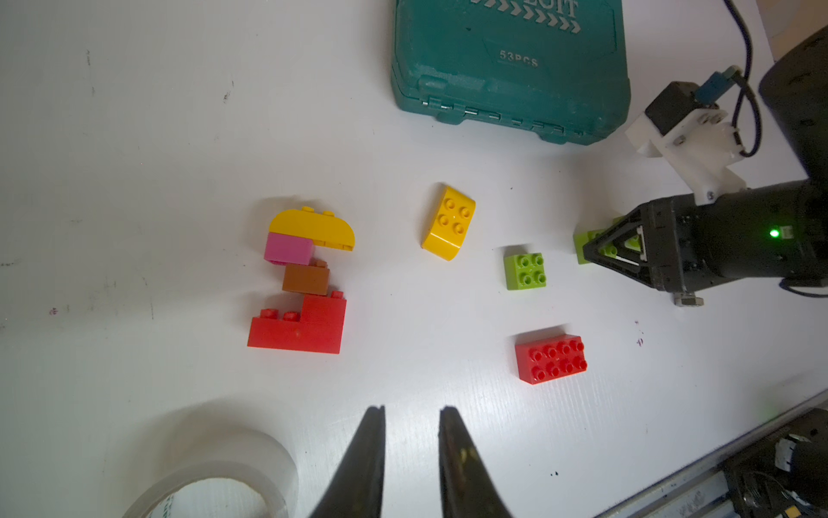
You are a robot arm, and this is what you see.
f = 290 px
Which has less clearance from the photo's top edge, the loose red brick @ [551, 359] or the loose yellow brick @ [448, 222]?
the loose yellow brick
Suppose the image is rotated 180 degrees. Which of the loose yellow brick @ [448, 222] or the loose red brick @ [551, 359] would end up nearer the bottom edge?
the loose yellow brick
